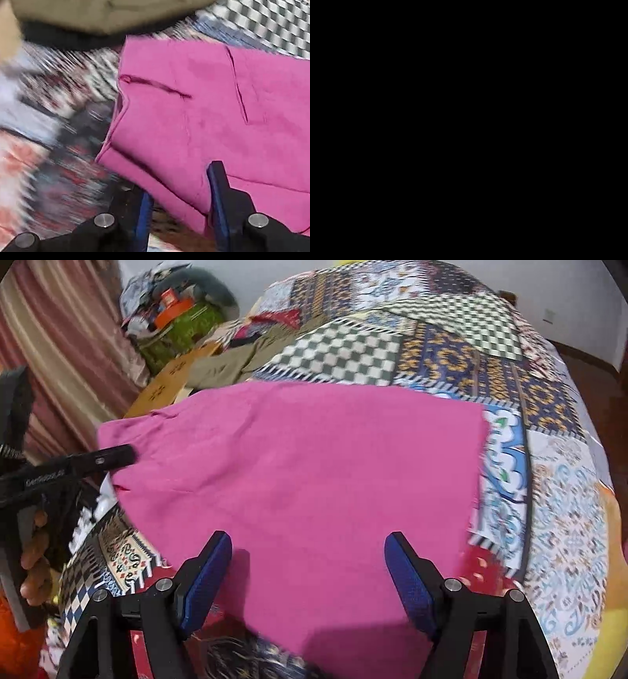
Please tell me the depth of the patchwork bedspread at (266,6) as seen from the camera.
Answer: 299 millimetres
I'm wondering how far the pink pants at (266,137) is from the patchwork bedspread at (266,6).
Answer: 224 millimetres
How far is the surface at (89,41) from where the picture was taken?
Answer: 362 millimetres
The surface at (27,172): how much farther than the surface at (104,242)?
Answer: 168 millimetres
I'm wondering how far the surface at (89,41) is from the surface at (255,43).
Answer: 229 millimetres
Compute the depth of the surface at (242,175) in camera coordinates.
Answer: 140 millimetres
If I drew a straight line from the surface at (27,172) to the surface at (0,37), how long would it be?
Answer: 224 millimetres
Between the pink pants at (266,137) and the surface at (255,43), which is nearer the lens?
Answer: the pink pants at (266,137)
